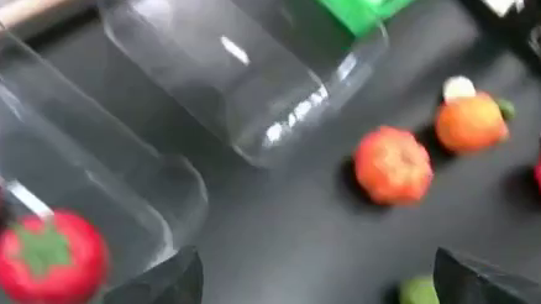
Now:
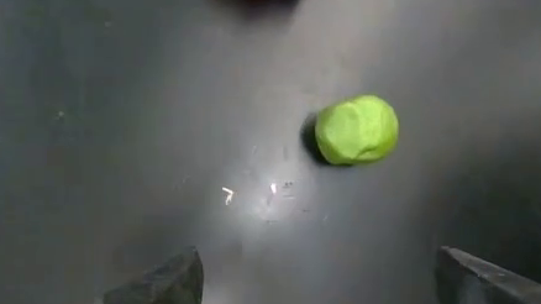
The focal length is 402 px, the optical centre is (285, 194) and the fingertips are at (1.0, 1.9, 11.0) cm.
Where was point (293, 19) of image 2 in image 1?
[387, 217]
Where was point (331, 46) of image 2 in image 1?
[415, 239]
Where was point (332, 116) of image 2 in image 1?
[415, 286]
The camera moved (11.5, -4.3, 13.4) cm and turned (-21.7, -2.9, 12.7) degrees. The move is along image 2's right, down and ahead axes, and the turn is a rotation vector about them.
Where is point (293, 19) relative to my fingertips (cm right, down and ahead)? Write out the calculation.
Same point in image 1: (387, 217)
Lens distortion: small
With the camera's turn undone = (387, 217) rotated by (21.7, 2.9, -12.7) degrees = (401, 32)
Shift in x = 401 - 293 = 108 px
Pixels from centre = 401 - 285 = 116 px
Depth = (focal length * move right - pixels from centre * move ahead) / shift = (402 * 11.5 - 116 * 13.4) / 108 = (4623 - 1554.4) / 108 = 3068.6 / 108 = 28.4 cm
Right of the camera = (x - centre x) * depth / focal length = (293 - 285) * 28.4 / 402 = 0.6 cm
Down from the camera = (y - centre y) * depth / focal length = (19 - 194) * 28.4 / 402 = -12.4 cm
From the fingertips = (right, down, depth) - fingertips = (0.6, -12.4, 28.4) - (1.0, 1.9, 11.0) = (-0.4, -14.3, 17.4) cm
If I closed now, would that point be between the fingertips? no
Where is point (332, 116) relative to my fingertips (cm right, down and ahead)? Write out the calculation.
Same point in image 1: (415, 286)
Lens distortion: small
With the camera's turn undone = (415, 286) rotated by (21.7, 2.9, -12.7) degrees = (438, 99)
Shift in x = 438 - 332 = 106 px
Pixels from centre = 438 - 285 = 153 px
Depth = (focal length * move right - pixels from centre * move ahead) / shift = (402 * 11.5 - 153 * 13.4) / 106 = (4623 - 2050.2) / 106 = 2572.8 / 106 = 24.3 cm
Right of the camera = (x - centre x) * depth / focal length = (332 - 285) * 24.3 / 402 = 2.8 cm
Down from the camera = (y - centre y) * depth / focal length = (116 - 194) * 24.3 / 402 = -4.7 cm
From the fingertips = (right, down, depth) - fingertips = (2.8, -4.7, 24.3) - (1.0, 1.9, 11.0) = (1.8, -6.6, 13.3) cm
If I closed now, would that point be between the fingertips? no
